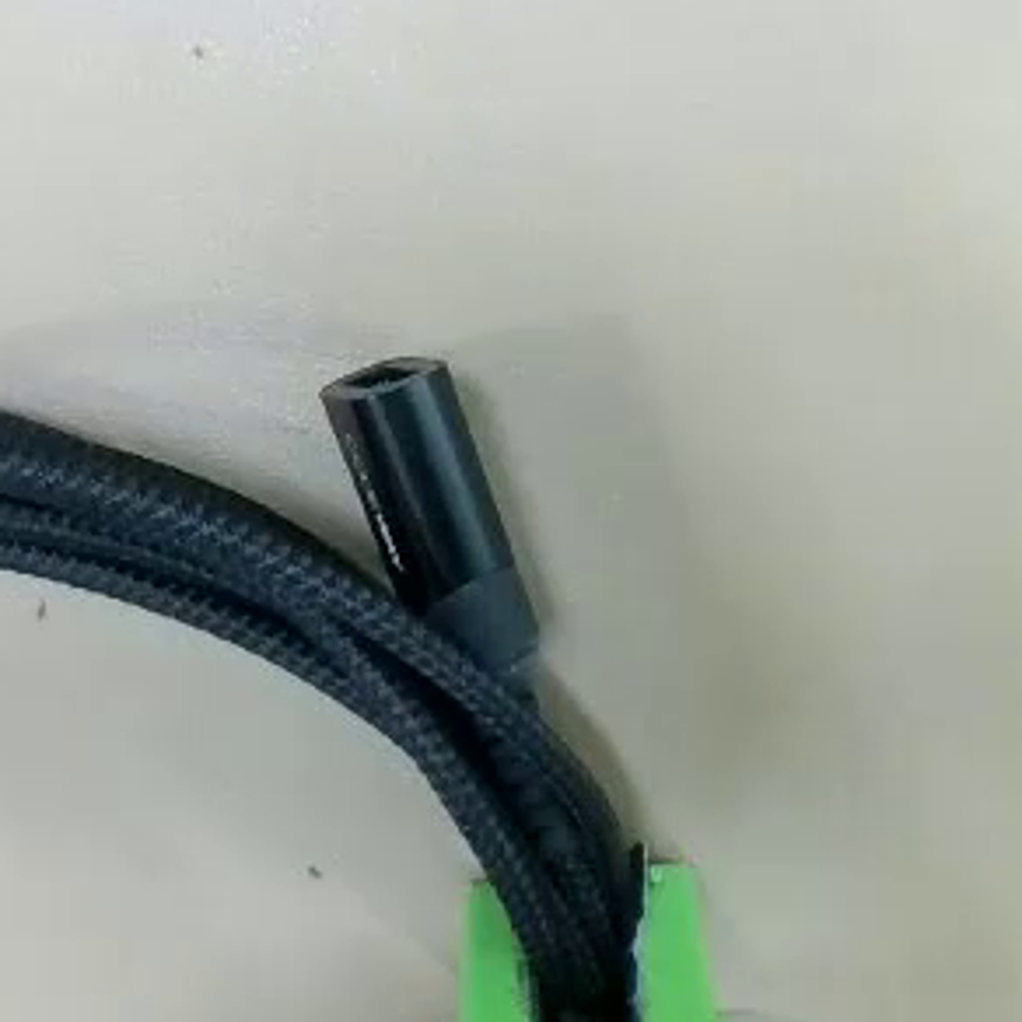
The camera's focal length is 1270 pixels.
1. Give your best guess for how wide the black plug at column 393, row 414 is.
About 1.2 centimetres
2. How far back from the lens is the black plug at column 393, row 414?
About 12.1 centimetres
